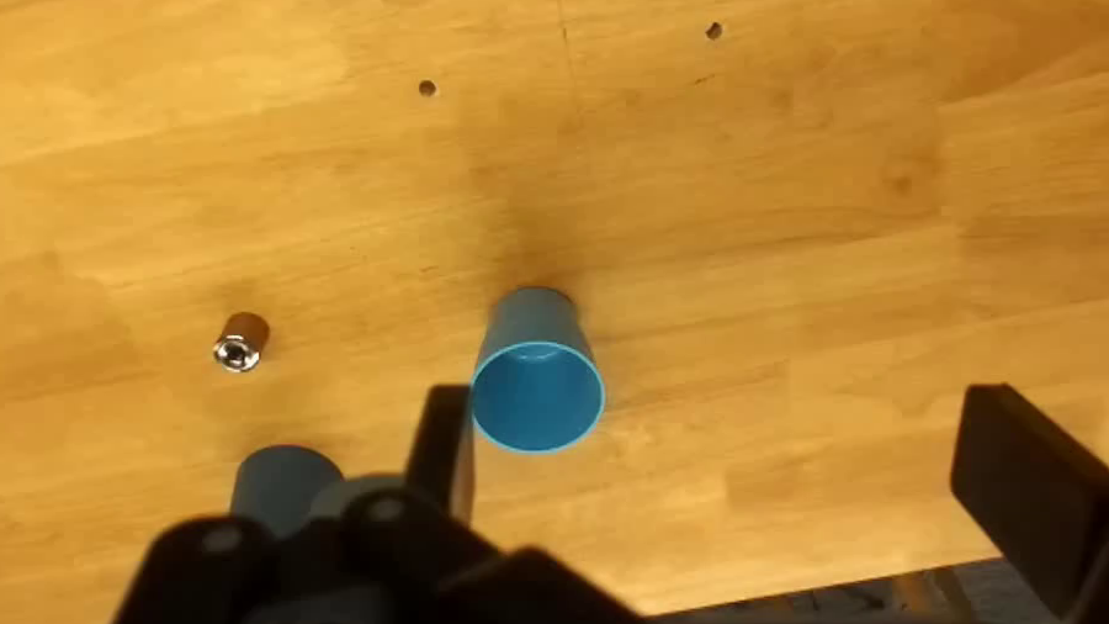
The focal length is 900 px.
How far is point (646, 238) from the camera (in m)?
0.549
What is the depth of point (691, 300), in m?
0.571
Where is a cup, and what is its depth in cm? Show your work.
Location: (537, 390)
Edges: (537, 287), (537, 453)
Span in the image = 453 − 287 = 166 px
Physical span ≈ 10.1 cm
Distance = focal length × physical span / span in the image = 900 × 10.1 / 166 = 54.8 cm
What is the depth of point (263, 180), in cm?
52.5
